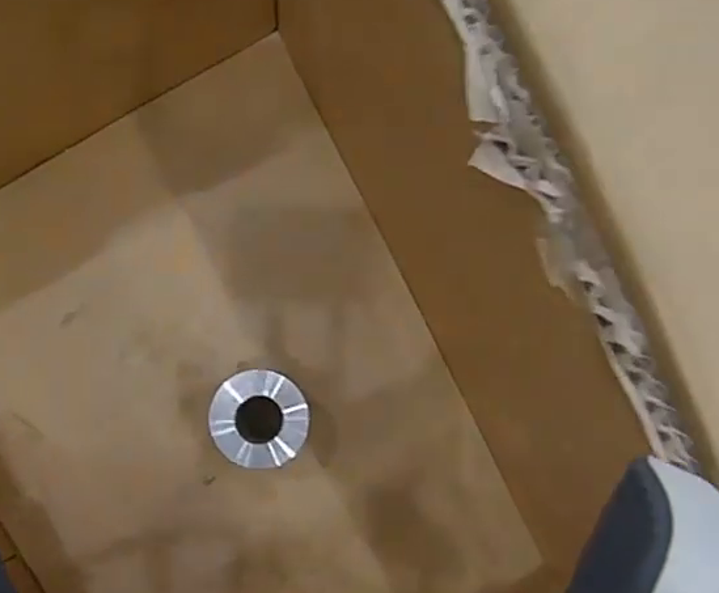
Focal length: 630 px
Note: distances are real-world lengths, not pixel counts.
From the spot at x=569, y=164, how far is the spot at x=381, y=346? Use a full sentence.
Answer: The segment joining the spot at x=569, y=164 and the spot at x=381, y=346 has a length of 6.3 inches.
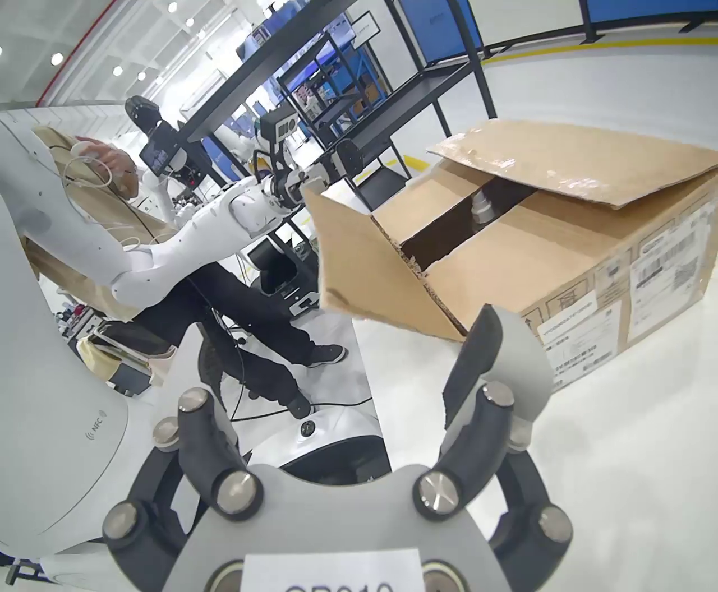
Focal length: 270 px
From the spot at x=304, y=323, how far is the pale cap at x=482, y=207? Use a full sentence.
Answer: The segment joining the spot at x=304, y=323 and the pale cap at x=482, y=207 has a length of 59.2 inches.
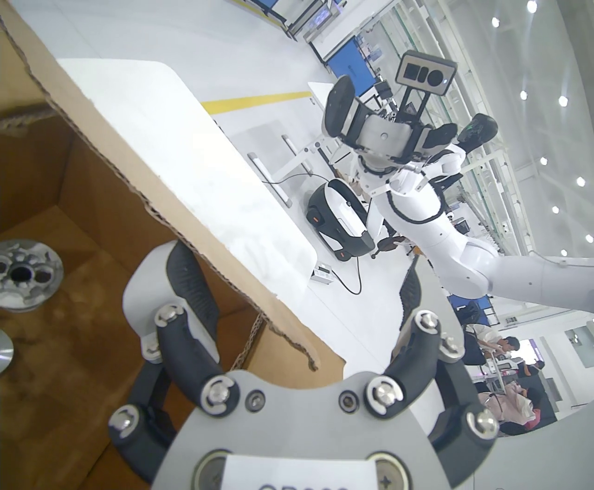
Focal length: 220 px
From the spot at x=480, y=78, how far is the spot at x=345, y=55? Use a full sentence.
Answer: The segment joining the spot at x=480, y=78 and the spot at x=345, y=55 has a length of 133.2 inches.
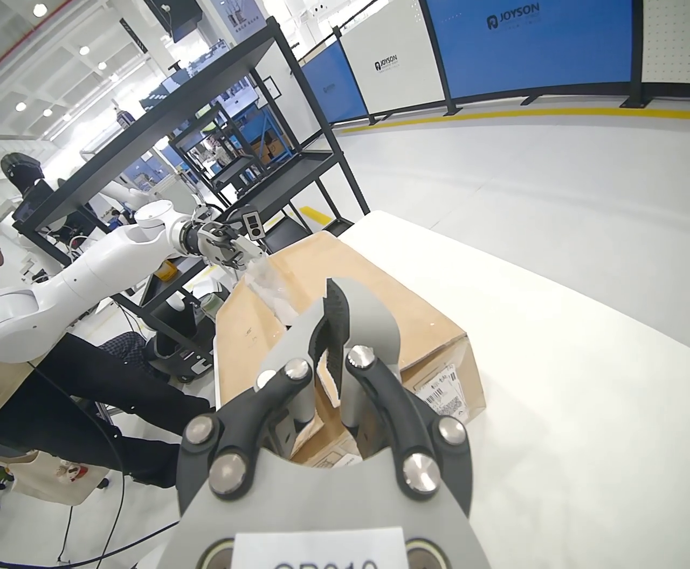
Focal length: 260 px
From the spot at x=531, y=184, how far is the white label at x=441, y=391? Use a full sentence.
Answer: The segment joining the spot at x=531, y=184 and the white label at x=441, y=391 has a length of 63.0 inches.
